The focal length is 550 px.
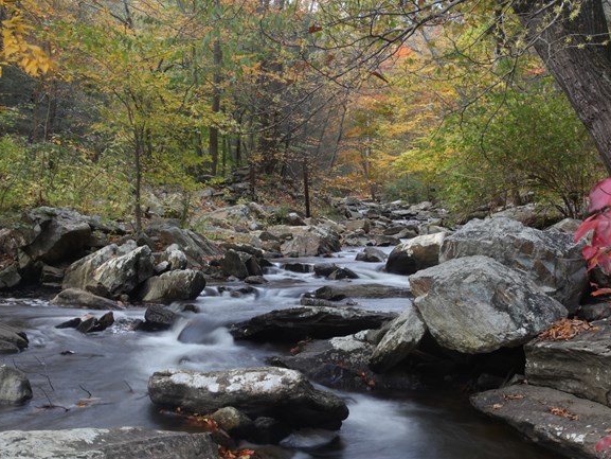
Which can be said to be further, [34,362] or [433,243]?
[433,243]

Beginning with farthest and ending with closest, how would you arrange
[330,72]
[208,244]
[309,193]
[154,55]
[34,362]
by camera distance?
1. [309,193]
2. [208,244]
3. [154,55]
4. [34,362]
5. [330,72]

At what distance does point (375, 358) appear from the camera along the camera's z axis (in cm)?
545

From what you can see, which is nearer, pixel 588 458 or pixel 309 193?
pixel 588 458

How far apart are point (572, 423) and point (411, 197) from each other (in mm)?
28297

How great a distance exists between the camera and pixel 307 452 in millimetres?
4125

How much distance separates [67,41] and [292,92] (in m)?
5.75

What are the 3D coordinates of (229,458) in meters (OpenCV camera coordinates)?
(-0.52, 1.56, 3.73)

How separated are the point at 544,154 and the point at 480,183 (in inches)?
56.9

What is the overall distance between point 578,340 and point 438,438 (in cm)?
138

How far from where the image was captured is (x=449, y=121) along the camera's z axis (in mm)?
8083

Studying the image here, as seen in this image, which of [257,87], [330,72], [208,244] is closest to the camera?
[330,72]

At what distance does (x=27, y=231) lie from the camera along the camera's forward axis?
30.9 feet

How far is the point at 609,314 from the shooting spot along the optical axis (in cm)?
531

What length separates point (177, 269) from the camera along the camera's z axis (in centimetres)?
911

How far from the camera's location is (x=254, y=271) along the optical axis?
10388 mm

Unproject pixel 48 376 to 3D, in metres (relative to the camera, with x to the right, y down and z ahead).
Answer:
(-2.54, 1.45, 5.44)

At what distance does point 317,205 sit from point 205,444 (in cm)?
1764

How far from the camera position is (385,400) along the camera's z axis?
5.16 m

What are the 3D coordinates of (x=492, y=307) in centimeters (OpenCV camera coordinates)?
(165, 69, 480)

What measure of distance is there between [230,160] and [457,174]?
16.7 m

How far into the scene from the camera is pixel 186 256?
10.8 meters

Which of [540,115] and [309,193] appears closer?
[540,115]
